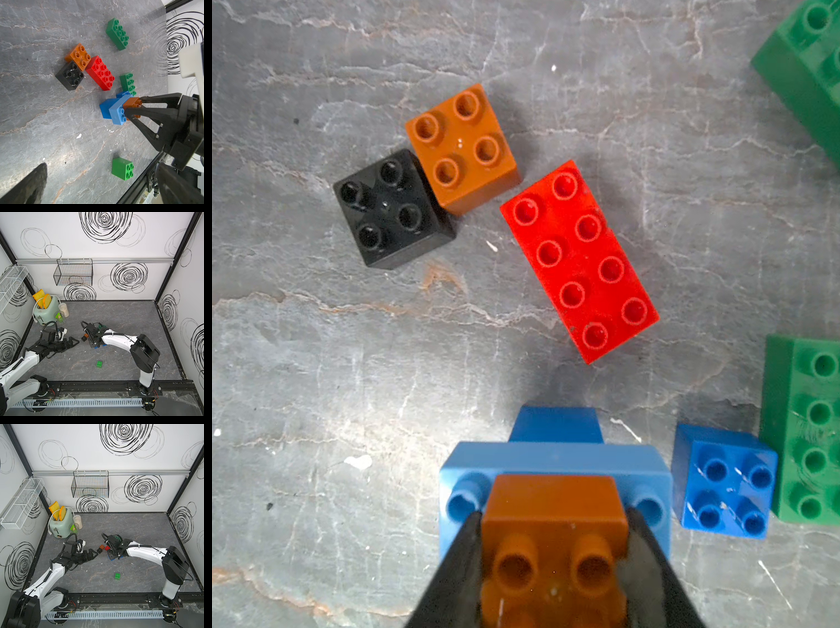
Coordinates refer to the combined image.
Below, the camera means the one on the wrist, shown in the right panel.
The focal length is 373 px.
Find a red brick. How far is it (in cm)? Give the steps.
Position in the image: (578, 260)
Endpoints: (535, 183), (625, 342)
Size in the image = √((625 − 535)² + (342 − 183)²) = 183 px
Real size ≈ 6.3 cm
Depth = focal length × real size ÷ size in the image = 373 × 6.3 ÷ 183 = 12.8 cm
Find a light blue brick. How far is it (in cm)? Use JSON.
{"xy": [550, 460], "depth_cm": 10.8}
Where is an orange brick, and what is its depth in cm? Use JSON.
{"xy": [550, 559], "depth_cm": 8.0}
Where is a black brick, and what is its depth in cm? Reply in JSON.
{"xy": [390, 208], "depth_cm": 13.8}
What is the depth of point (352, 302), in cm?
16.0
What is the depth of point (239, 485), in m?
0.165
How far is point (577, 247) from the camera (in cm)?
13.6
